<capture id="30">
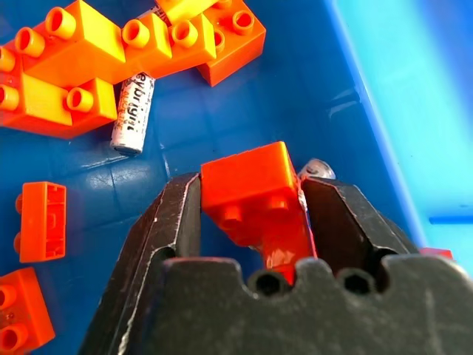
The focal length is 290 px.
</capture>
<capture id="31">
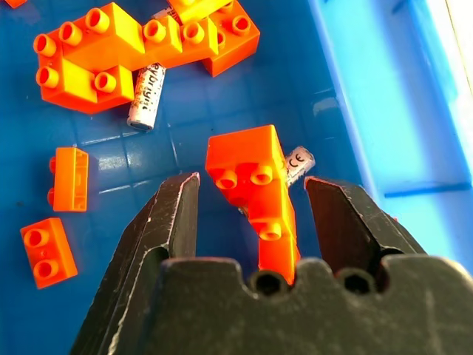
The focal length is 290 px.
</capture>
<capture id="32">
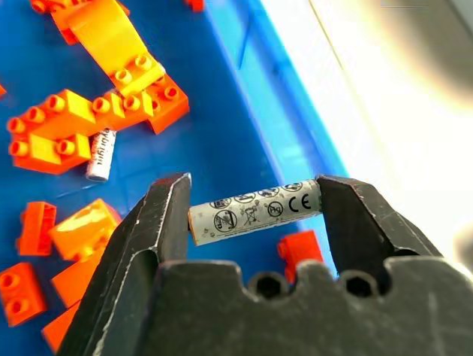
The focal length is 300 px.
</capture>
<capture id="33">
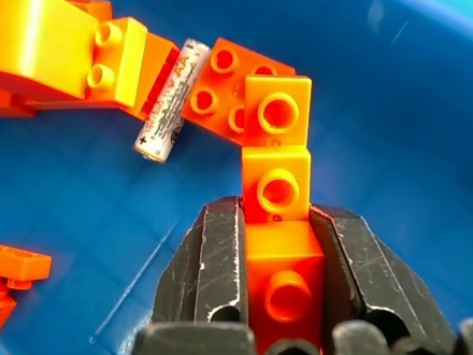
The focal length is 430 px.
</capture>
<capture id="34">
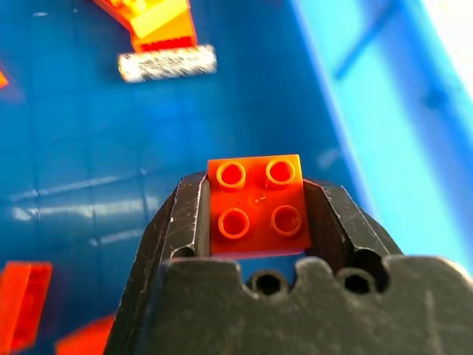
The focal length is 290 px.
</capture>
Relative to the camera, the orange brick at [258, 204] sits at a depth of 9.3cm.
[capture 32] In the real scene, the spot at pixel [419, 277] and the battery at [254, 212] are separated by 5.5cm, point to point.
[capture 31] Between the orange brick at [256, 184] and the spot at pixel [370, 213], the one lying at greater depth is the orange brick at [256, 184].
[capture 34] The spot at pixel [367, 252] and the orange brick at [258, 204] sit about 3.8cm from each other.
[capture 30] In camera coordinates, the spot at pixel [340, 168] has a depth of 13.2cm.
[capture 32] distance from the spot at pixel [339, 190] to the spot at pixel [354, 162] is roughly 12.0cm
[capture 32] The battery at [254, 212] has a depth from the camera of 10.1cm.
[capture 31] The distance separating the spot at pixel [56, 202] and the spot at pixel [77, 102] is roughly 4.9cm.
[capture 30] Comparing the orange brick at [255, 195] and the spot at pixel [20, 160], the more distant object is the spot at pixel [20, 160].
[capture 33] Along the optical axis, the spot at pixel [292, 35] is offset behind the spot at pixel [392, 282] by 9.1cm.
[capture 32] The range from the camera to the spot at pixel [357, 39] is 23.8cm.
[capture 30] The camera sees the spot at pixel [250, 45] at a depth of 12.9cm.
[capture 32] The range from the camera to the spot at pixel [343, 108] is 21.4cm.
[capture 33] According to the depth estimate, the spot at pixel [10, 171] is 18.4cm from the camera.
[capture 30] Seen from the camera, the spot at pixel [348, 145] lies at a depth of 13.5cm.
